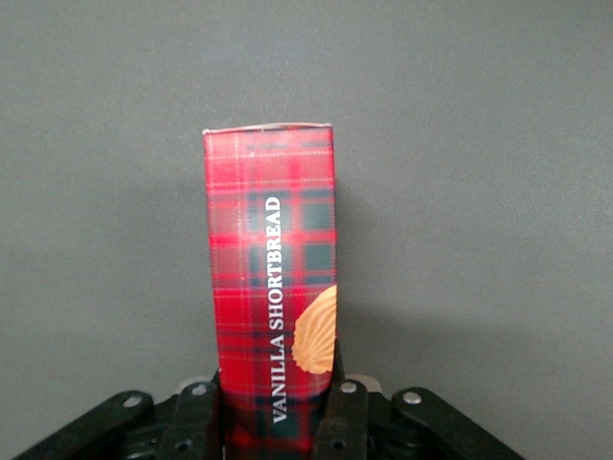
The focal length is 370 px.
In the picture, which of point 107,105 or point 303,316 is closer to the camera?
point 303,316

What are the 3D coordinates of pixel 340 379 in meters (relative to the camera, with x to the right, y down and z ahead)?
(0.010, 0.047, 0.121)

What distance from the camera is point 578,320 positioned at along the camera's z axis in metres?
0.219

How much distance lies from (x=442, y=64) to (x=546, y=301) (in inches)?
6.00

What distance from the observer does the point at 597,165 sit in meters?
0.217

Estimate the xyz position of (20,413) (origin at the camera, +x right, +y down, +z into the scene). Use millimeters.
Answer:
(-172, 106, 221)

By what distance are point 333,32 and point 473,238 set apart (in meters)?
0.146

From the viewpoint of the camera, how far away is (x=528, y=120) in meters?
0.217

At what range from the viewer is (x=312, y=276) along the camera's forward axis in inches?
4.43

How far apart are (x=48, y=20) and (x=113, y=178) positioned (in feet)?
0.325

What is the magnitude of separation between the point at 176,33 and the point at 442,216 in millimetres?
189

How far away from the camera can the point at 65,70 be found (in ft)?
0.712

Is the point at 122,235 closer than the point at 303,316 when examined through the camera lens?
No

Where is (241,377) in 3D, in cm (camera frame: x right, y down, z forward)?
(-2.1, 4.4, 11.6)

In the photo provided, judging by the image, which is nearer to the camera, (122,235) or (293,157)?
(293,157)

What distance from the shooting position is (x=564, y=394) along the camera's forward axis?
0.219m

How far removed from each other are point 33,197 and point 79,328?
82mm

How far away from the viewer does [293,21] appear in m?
0.216

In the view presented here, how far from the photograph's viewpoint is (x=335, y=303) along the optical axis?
11.4 cm

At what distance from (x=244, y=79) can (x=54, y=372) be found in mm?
208

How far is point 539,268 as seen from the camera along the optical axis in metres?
0.218
